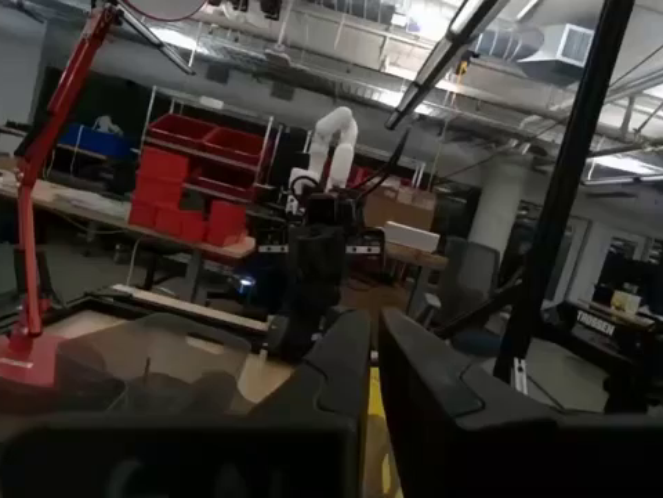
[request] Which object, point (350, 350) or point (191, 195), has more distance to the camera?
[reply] Point (191, 195) is farther.
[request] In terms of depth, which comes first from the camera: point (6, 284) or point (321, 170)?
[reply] Point (321, 170) is closer to the camera.
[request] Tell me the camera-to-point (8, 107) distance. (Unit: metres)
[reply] It's roughly 4.64 m from the lens.
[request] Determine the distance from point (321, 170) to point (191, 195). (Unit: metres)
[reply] The distance is about 0.69 m.
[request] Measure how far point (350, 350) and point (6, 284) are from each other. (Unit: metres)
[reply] I'd say 3.80 m.
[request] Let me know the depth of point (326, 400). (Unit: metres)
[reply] It's 0.06 m away.
